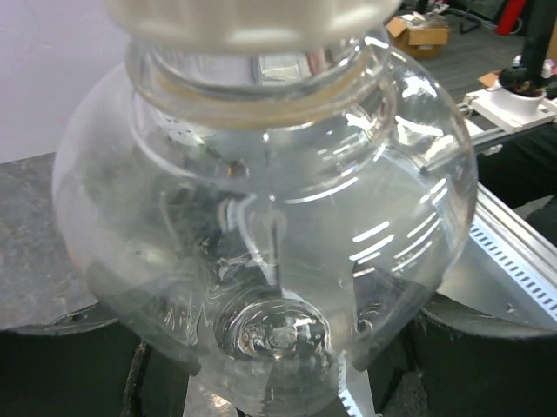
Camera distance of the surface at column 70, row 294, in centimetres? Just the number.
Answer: 49.8
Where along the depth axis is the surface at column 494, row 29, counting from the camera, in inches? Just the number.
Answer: 121.8
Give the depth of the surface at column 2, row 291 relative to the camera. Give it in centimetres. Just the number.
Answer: 49.6
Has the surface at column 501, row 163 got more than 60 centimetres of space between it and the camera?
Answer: Yes
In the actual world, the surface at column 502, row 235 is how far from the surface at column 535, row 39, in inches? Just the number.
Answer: 16.4
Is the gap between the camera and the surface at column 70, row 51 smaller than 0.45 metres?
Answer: No
